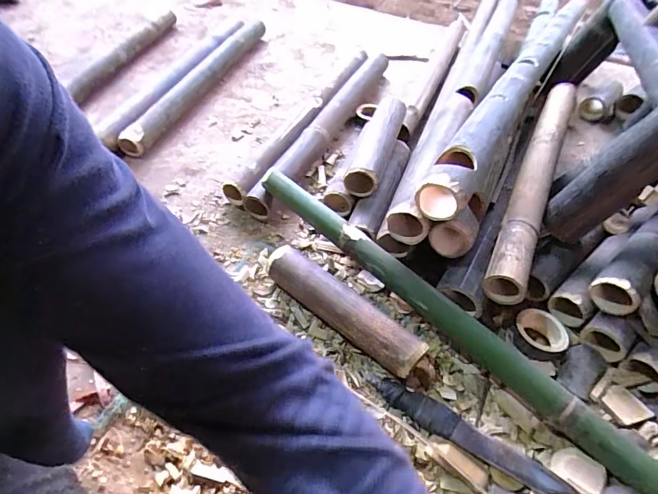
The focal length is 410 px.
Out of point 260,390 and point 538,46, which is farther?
point 538,46

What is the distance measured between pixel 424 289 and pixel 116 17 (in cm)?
124.0

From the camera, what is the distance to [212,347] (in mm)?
200

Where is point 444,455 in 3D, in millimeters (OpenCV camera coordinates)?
(139, 251, 489)

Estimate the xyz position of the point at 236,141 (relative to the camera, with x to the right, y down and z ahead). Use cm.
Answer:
(-20.0, -22.7, 87.7)

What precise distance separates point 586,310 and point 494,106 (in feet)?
1.167

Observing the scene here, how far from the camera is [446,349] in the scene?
59.0cm

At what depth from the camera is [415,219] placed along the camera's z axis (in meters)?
0.564

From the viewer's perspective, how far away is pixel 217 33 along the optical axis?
3.528ft

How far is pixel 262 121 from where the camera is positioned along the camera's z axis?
925 mm

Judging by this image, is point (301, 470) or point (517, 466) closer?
point (301, 470)

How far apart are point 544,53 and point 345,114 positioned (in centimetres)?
50.3

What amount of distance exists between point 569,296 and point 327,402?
513 millimetres

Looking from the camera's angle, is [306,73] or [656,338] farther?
[306,73]

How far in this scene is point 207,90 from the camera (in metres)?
0.972

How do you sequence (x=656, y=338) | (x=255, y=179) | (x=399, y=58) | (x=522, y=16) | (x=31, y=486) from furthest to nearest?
1. (x=522, y=16)
2. (x=399, y=58)
3. (x=255, y=179)
4. (x=656, y=338)
5. (x=31, y=486)

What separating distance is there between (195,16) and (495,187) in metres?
1.063

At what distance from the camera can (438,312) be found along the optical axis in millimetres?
562

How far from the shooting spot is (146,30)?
43.87 inches

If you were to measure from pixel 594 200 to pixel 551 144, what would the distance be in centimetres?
19.5

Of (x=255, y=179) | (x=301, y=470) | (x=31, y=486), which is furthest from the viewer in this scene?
(x=255, y=179)

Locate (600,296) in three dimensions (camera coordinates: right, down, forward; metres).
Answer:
(0.395, 0.072, 0.591)

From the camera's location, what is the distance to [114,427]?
496mm
